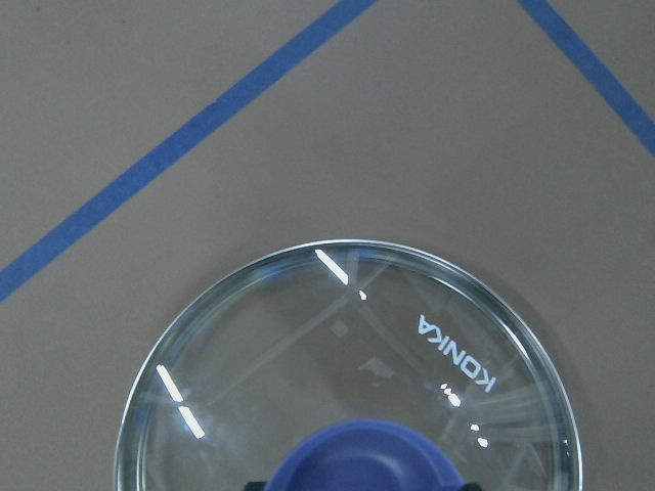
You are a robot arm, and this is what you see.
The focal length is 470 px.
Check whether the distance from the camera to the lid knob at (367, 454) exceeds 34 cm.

no

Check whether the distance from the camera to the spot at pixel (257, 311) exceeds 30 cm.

no

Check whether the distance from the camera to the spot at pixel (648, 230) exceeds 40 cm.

no

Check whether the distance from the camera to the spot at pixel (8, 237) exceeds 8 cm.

yes

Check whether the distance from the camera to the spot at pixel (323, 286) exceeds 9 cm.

yes

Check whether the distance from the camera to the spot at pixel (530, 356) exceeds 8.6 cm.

yes

